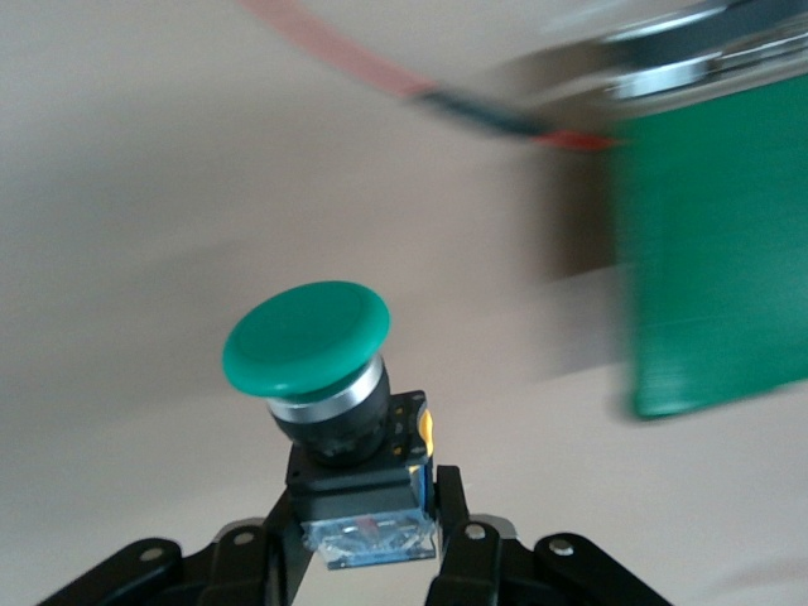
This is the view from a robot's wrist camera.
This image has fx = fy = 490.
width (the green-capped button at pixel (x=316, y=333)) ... 4.0 cm
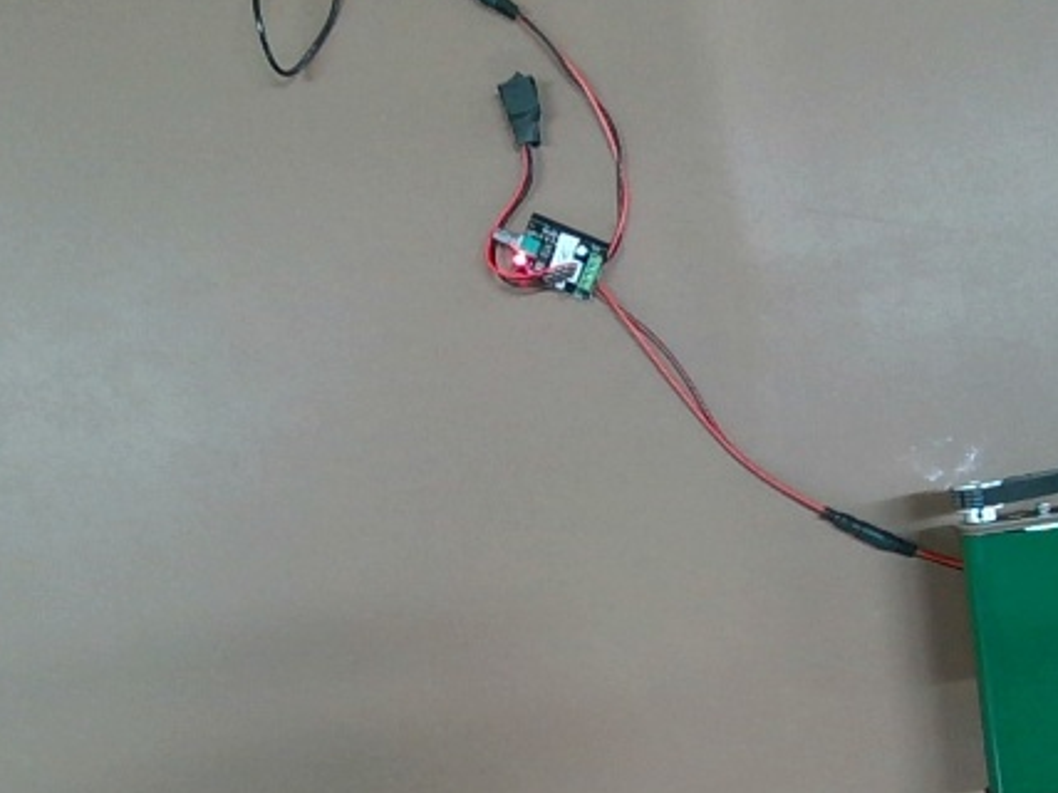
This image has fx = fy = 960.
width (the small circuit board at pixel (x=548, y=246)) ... 3.3 cm
